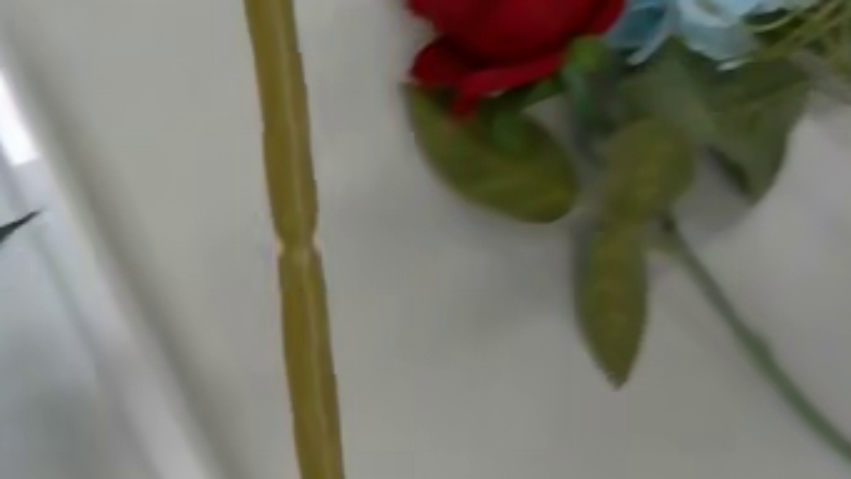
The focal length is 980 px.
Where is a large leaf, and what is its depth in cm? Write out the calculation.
Position in the image: (535, 178)
Edge pixels: (417, 140), (576, 182)
Size in pixels = sqrt((576 - 417)**2 + (182 - 140)**2) = 164 px
True size ~ 6.1 cm
Distance from the camera = focal length * true size / size in pixels = 980 * 6.1 / 164 = 36.5 cm
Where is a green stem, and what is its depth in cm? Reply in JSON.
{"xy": [754, 345], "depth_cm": 37.9}
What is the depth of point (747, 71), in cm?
38.4
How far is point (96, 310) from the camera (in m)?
0.334
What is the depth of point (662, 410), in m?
0.368
